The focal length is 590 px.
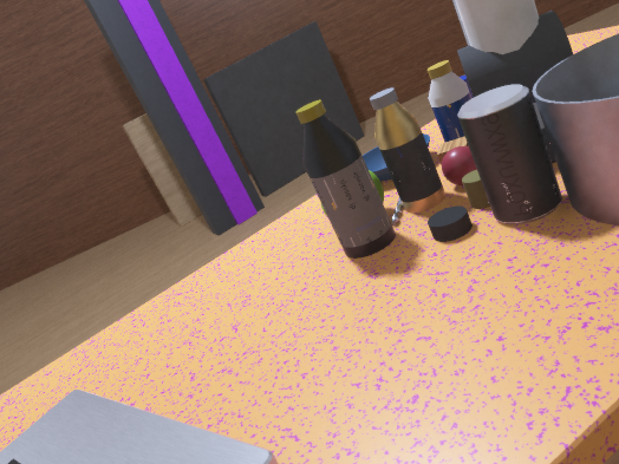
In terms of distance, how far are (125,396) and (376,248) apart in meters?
0.315

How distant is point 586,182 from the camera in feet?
1.679

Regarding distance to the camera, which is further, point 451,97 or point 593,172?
point 451,97

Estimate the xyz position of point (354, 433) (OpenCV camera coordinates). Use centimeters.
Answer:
(3.2, 14.4, 41.7)

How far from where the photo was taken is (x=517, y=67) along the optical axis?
2.129ft

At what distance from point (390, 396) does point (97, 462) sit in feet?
0.870

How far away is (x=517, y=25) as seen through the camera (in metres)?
0.642

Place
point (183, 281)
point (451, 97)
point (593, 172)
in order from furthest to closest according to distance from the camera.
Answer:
point (183, 281)
point (451, 97)
point (593, 172)

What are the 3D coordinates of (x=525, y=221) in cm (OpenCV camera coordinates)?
(20.7, -1.0, 57.4)

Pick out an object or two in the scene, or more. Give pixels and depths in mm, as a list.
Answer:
- can (510, 155): 548 mm
- cap (450, 223): 604 mm
- bottle (344, 184): 633 mm

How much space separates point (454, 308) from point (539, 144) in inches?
7.02

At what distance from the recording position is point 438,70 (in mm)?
795

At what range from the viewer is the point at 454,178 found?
2.324ft

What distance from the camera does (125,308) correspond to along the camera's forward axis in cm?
282.1

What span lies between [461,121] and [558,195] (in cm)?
11.9

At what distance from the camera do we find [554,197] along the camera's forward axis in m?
0.570

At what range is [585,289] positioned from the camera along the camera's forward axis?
1.481 ft
